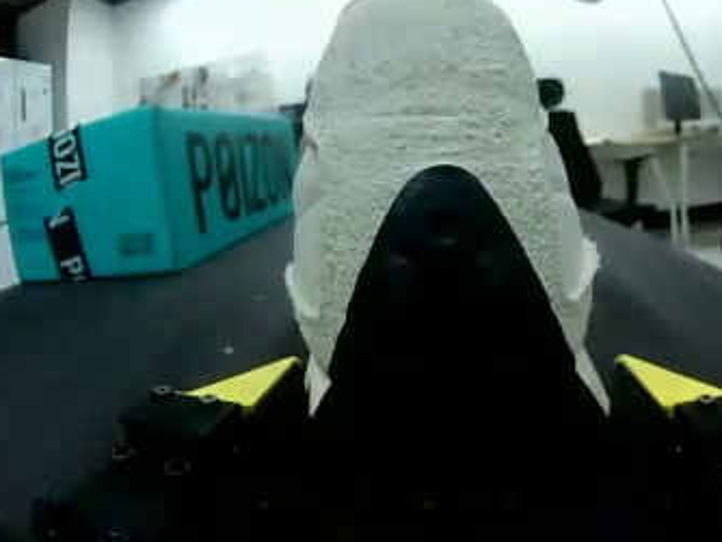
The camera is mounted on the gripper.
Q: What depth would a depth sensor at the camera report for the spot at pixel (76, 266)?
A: 17.2 inches.
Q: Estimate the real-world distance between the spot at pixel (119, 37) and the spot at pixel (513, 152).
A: 174.5 inches.
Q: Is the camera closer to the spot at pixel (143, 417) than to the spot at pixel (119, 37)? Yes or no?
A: Yes.
